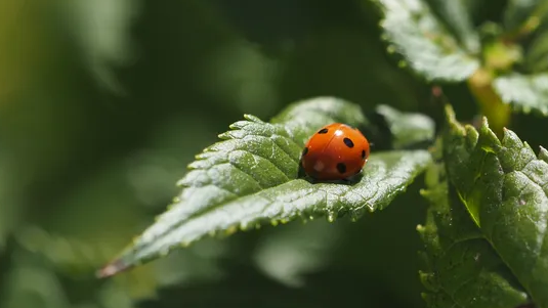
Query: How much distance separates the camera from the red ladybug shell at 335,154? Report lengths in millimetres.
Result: approximately 156 mm
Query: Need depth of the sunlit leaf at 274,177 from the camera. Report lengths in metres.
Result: approximately 0.149 m
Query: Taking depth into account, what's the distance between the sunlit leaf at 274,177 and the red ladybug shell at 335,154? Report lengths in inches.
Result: approximately 0.4 in
